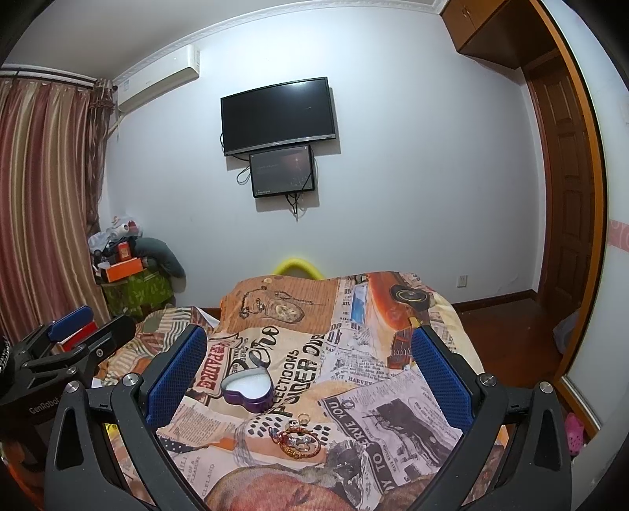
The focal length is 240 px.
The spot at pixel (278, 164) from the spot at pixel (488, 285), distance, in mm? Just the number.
1789
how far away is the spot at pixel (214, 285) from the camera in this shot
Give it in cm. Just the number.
174.9
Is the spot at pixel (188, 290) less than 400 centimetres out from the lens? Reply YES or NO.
YES
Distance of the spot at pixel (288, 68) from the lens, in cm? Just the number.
127.1
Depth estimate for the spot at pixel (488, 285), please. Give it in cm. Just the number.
151.2
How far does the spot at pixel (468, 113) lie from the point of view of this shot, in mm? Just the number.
1196
